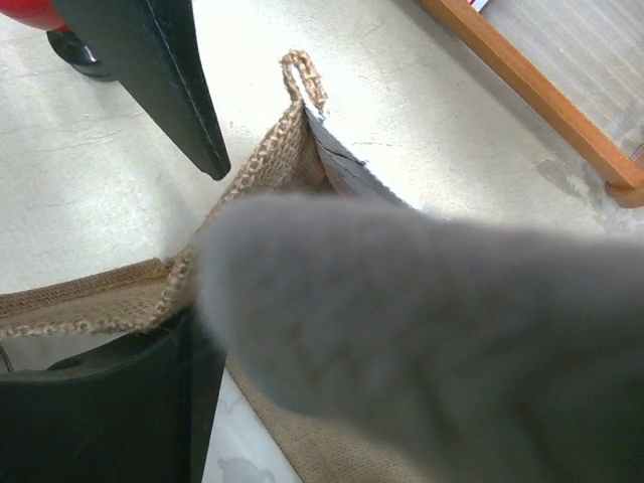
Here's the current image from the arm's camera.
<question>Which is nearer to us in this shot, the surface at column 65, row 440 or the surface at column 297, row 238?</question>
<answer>The surface at column 65, row 440.</answer>
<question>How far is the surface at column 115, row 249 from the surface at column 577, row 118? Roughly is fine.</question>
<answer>0.27 metres.</answer>
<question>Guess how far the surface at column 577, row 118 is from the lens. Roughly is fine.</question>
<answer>0.21 metres.</answer>
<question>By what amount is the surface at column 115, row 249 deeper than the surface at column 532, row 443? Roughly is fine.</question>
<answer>0.17 metres.</answer>
